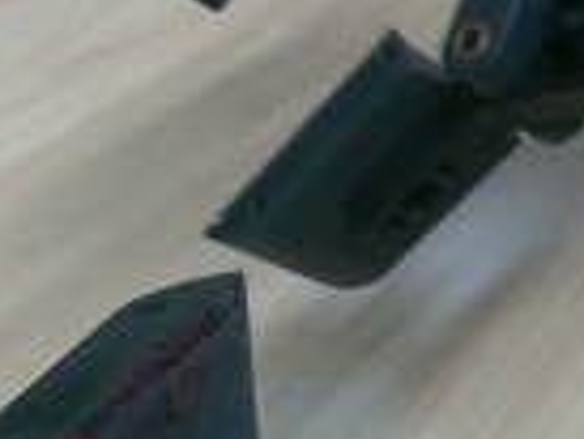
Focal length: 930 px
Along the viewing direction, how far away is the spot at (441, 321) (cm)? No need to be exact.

about 22 cm

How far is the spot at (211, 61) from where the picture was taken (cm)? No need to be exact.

about 29 cm

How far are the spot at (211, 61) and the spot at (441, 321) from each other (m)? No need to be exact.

about 0.11 m

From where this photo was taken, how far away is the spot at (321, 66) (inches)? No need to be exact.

about 11 in

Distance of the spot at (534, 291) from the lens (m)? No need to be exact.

about 0.22 m

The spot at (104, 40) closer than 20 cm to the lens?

nope

